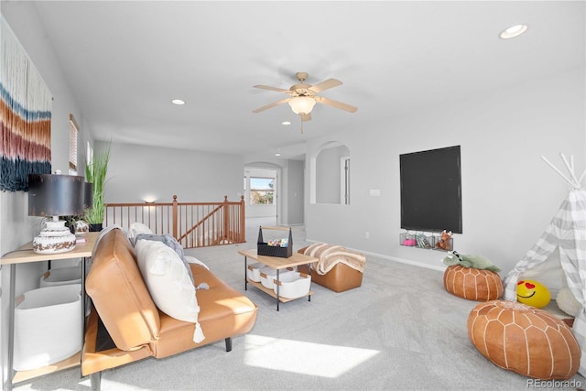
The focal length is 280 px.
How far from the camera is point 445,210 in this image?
4102 mm

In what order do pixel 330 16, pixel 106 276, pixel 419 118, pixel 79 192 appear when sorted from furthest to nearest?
pixel 419 118 → pixel 330 16 → pixel 79 192 → pixel 106 276

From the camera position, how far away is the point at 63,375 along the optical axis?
1706 mm

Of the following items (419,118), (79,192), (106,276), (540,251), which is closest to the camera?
(106,276)

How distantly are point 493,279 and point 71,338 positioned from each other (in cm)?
368

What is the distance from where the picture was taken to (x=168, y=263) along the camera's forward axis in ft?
5.27

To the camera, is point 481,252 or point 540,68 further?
point 481,252

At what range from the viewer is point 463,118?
3.89 meters

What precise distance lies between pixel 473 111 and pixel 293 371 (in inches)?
153

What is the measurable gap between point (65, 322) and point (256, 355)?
118cm

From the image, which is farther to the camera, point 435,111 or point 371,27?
point 435,111

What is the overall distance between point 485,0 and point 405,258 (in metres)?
3.60

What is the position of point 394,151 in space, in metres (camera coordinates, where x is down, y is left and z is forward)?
(-0.75, -1.73, 4.78)

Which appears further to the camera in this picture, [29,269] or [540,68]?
[540,68]

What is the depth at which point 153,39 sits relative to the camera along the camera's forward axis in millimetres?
2461

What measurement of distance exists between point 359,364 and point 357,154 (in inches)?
163

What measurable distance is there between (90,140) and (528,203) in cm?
768

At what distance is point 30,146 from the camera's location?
71.4 inches

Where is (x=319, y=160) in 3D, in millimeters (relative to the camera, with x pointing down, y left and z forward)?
(-980, -735, 7859)

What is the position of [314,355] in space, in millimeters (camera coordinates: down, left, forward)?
(1133, -152, 1974)

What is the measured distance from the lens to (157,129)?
5809 mm

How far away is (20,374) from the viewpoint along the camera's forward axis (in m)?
1.53

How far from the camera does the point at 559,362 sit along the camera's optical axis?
1645mm
